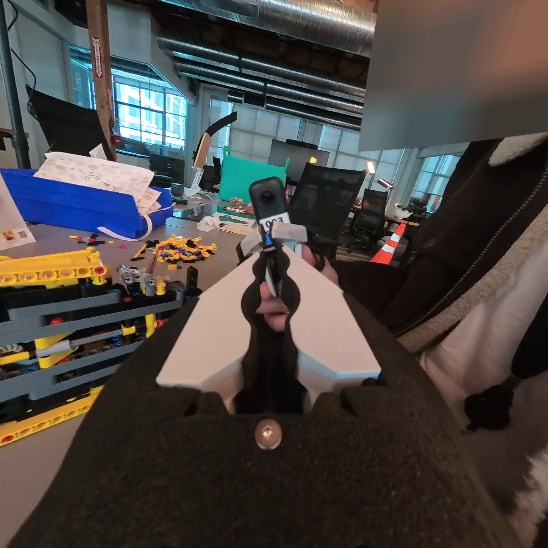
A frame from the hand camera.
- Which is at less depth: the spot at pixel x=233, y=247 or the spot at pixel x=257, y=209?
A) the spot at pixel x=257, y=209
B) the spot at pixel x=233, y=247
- A
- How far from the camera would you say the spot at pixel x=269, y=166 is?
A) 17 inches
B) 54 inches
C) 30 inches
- B
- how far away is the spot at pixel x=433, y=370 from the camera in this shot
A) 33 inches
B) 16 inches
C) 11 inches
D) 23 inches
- C
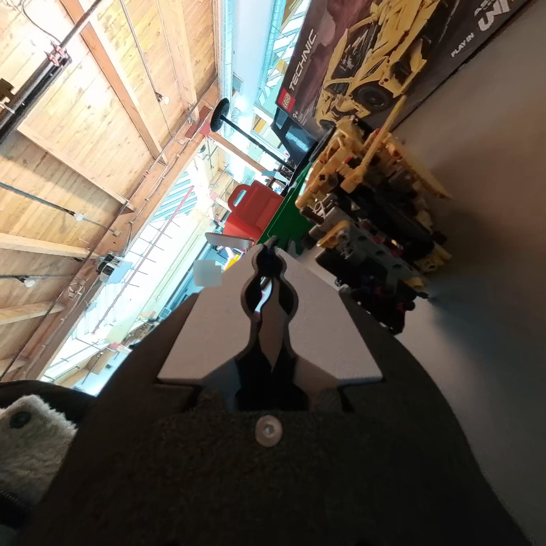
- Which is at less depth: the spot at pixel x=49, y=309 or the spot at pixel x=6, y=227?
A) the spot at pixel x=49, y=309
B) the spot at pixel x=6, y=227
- B
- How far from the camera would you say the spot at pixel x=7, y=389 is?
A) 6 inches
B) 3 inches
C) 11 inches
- C
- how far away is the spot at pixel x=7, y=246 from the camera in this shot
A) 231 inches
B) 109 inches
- B
